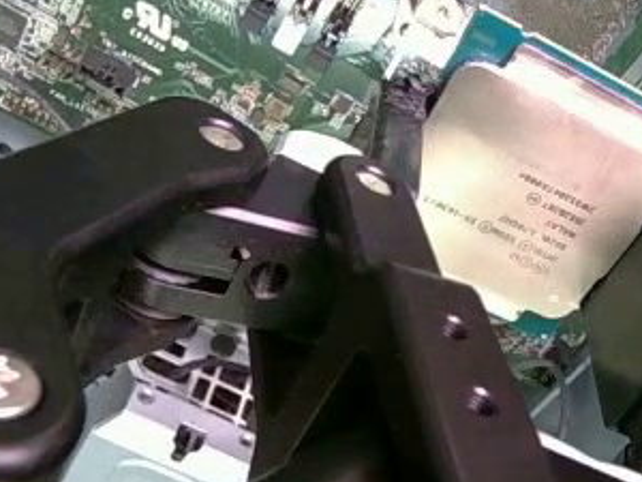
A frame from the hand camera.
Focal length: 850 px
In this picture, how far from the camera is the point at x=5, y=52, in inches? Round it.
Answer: roughly 11 inches
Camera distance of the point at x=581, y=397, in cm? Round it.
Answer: roughly 30 centimetres
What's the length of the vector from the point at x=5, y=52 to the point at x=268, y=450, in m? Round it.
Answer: roughly 0.21 metres
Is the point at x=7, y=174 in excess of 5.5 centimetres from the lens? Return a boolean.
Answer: true
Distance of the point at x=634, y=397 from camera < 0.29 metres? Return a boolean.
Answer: true
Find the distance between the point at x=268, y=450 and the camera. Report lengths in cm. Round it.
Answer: roughly 10 centimetres
